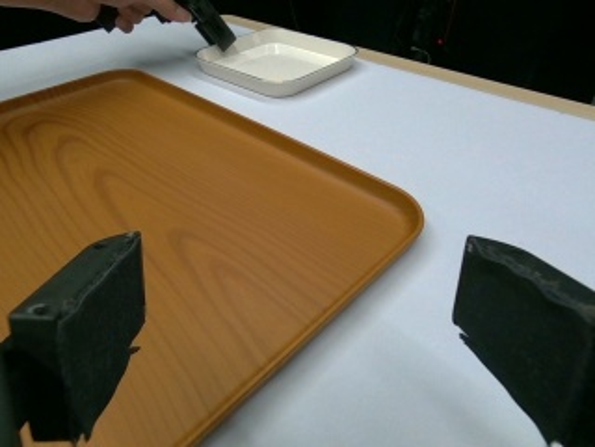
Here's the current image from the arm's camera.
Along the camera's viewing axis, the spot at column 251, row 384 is 17 cm out.
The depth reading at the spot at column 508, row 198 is 29 cm.
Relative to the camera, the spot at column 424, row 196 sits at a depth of 29 cm.
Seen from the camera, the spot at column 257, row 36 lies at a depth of 52 cm.
